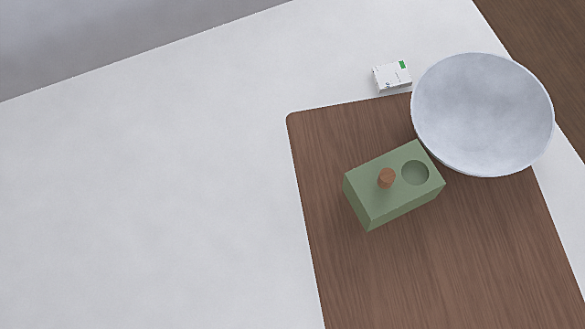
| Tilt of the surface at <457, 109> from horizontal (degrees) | 1° |
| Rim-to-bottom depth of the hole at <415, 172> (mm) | 9 millimeters |
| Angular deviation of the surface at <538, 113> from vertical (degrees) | 29° |
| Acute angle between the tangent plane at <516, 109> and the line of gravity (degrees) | 49° |
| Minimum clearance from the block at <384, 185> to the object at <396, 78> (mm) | 110 millimeters |
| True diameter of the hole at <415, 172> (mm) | 35 millimeters |
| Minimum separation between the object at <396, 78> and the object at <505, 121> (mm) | 30 millimeters |
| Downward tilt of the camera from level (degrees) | 68° |
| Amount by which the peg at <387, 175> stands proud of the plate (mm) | 25 millimeters |
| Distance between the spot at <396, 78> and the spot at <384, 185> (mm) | 208 millimeters |
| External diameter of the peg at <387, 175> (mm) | 20 millimeters |
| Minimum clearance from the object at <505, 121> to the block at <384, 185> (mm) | 6 millimeters |
